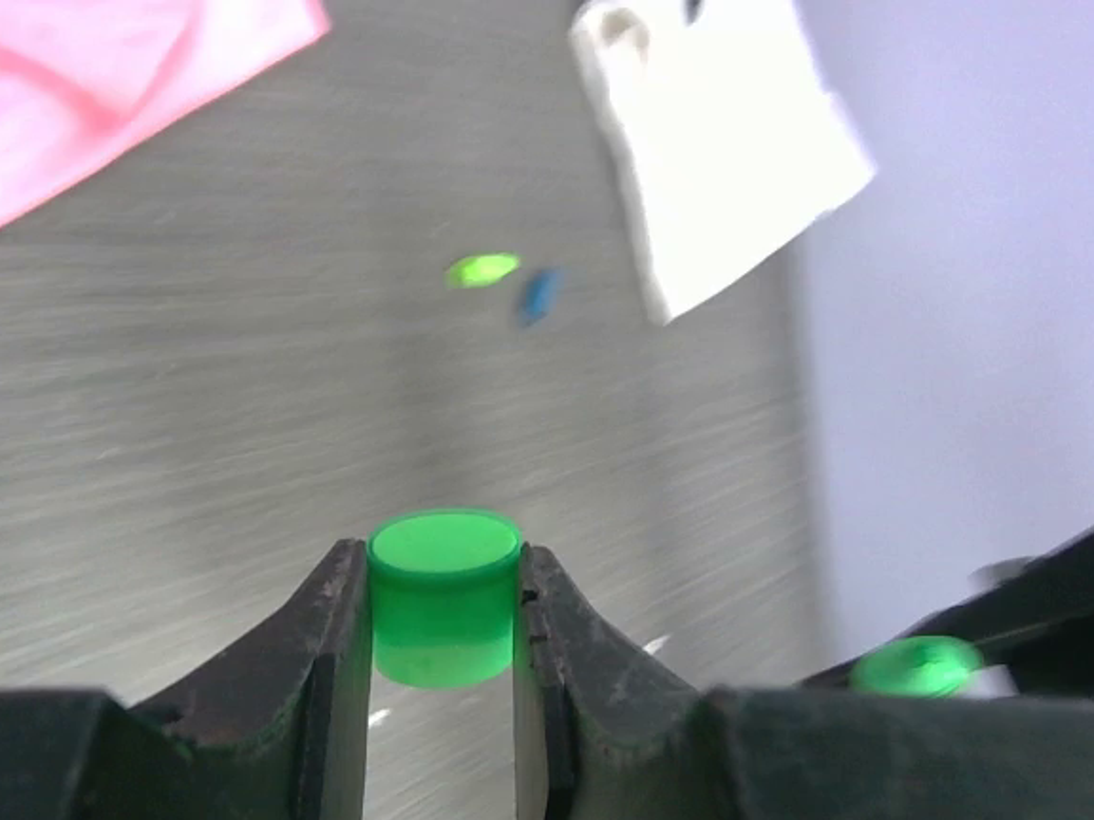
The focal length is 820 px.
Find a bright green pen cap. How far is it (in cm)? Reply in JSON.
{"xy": [441, 551], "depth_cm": 13.2}
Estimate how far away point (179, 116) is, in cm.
34.8
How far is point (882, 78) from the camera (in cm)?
68.1
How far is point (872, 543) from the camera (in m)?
0.741
